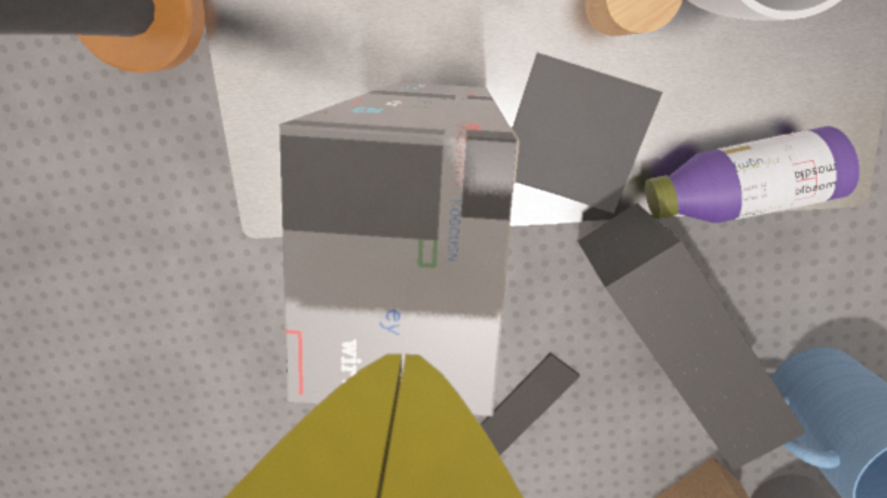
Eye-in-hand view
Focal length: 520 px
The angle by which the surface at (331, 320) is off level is 0 deg.
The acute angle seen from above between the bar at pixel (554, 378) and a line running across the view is 52 deg.
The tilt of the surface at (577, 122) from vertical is 90 deg.
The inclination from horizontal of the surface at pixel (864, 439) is 88 deg.
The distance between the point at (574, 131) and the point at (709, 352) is 7.0in.
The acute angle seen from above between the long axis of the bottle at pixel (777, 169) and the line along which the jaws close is 15 deg.
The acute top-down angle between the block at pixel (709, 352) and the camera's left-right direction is 54 deg.
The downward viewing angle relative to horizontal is 69 deg.
